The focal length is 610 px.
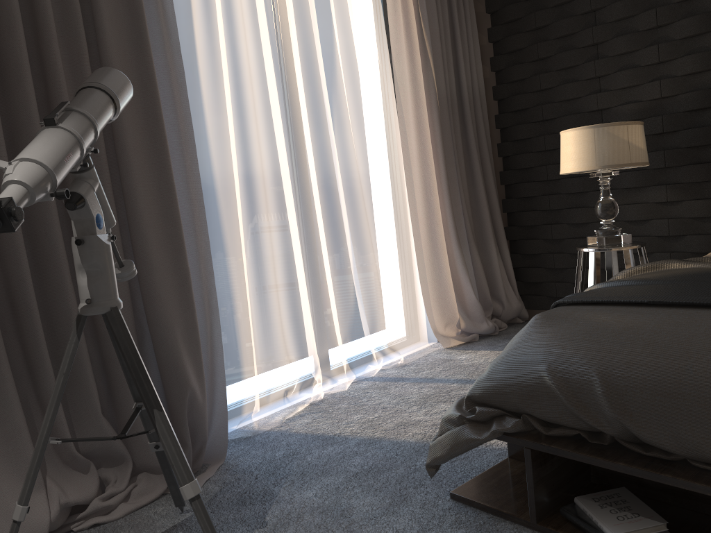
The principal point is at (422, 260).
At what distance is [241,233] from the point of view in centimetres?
269

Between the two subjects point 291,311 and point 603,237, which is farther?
point 603,237

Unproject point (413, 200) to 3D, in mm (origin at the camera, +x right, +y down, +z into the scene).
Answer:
(-56, -369, 3745)

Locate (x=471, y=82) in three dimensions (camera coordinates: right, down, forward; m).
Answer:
(0.34, -1.24, 4.25)

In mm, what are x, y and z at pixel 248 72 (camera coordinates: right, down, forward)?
(-784, -846, 2748)

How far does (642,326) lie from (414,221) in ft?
7.51

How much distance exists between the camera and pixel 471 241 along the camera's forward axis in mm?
4059

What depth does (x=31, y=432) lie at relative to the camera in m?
1.97

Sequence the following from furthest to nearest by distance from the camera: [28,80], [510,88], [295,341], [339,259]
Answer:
[510,88] → [339,259] → [295,341] → [28,80]

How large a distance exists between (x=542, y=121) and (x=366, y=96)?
1277mm

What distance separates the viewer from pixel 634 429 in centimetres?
147

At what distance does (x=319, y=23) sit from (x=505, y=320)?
2249 millimetres

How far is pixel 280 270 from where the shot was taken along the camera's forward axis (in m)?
2.92

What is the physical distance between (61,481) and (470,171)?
2994 mm

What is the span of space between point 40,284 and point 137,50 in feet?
3.00

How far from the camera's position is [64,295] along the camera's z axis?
1984mm

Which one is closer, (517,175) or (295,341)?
(295,341)

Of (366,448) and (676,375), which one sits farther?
(366,448)

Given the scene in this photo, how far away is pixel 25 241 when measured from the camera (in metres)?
1.99

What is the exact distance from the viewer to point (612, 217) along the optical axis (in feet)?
10.8

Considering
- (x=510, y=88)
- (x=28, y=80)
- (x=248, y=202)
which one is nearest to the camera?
(x=28, y=80)

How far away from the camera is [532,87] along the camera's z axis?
409 cm

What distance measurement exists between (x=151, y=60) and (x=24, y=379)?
1.20m
